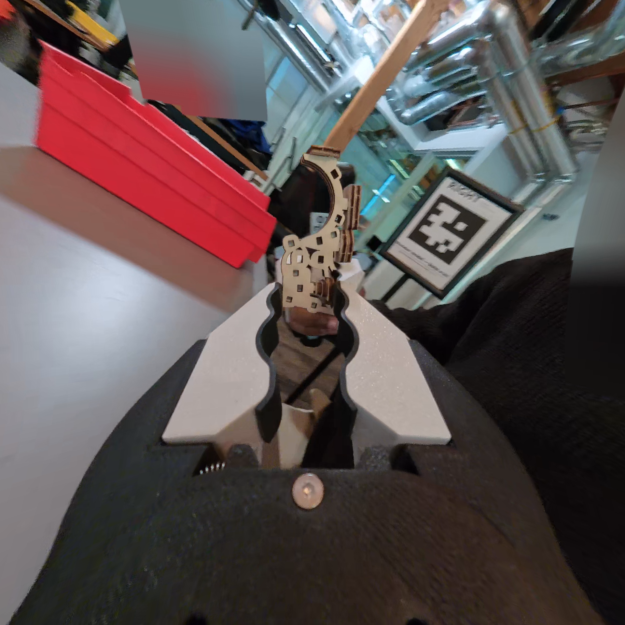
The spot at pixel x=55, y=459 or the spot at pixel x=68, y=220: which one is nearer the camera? spot at pixel x=55, y=459
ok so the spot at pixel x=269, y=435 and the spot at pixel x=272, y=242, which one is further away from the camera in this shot spot at pixel x=272, y=242
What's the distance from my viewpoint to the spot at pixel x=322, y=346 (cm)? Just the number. 230
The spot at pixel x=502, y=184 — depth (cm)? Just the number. 279
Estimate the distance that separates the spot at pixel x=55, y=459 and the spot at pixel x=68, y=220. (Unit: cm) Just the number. 23
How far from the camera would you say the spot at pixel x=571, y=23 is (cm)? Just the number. 201
